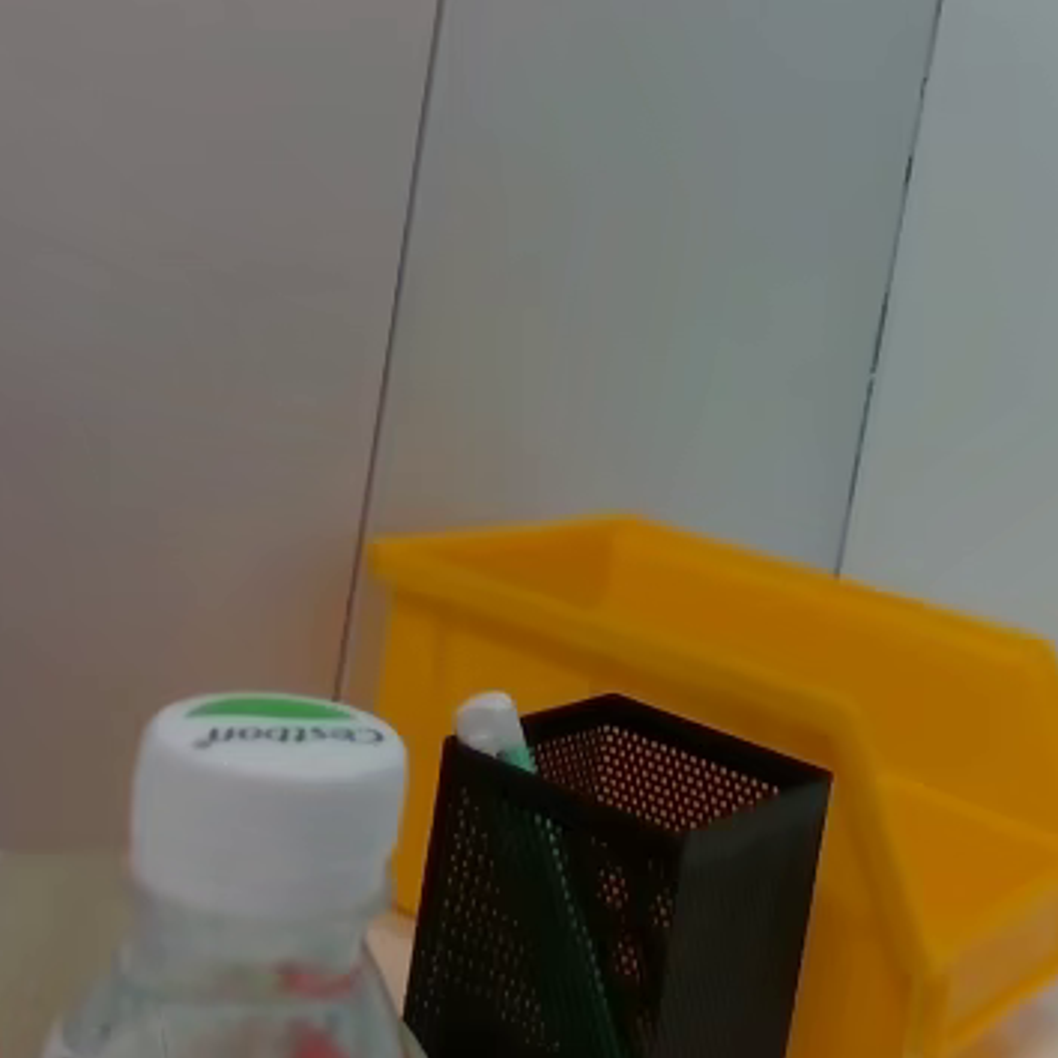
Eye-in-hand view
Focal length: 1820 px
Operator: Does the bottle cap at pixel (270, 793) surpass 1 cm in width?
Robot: yes
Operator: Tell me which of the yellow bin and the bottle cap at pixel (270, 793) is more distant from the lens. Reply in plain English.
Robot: The yellow bin is further away.
